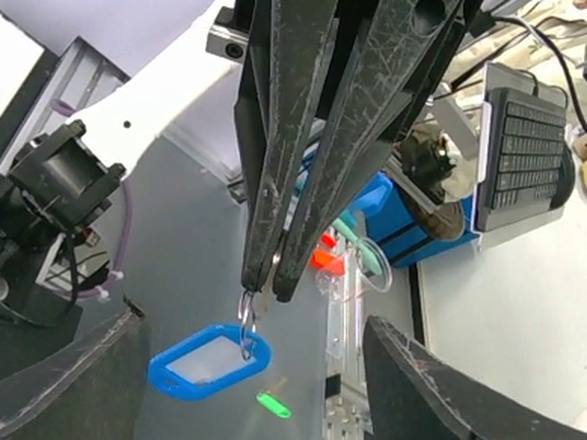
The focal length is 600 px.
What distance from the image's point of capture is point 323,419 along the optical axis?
0.788 m

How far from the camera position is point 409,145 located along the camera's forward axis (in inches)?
57.33

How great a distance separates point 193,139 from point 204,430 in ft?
1.340

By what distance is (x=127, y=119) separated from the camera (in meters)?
0.488

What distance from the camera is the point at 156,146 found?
78.8 cm

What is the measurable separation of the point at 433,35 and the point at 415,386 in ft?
0.297

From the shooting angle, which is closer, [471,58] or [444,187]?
[471,58]

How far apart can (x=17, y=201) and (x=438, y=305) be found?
2.505m

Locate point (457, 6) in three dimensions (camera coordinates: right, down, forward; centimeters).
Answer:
(4.3, -5.6, 16.0)

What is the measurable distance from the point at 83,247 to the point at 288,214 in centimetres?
51.5

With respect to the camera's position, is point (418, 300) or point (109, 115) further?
point (418, 300)

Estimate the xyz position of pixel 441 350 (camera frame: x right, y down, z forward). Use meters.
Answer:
(0.665, 0.589, 2.663)

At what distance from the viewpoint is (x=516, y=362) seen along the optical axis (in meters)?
2.365

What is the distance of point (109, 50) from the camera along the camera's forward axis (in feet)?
2.531

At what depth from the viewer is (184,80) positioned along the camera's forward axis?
498mm

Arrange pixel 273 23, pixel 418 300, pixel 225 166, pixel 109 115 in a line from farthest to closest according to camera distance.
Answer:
pixel 418 300, pixel 225 166, pixel 109 115, pixel 273 23

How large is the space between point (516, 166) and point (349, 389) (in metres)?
0.379

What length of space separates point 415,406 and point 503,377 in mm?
2502

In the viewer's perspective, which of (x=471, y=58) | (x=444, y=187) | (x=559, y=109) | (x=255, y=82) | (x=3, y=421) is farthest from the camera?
(x=444, y=187)

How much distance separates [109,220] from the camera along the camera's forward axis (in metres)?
0.668

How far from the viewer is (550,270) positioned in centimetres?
248.5

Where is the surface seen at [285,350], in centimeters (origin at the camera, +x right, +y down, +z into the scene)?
(-1.0, 17.7, 79.6)

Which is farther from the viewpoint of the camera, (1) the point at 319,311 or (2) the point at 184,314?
(1) the point at 319,311
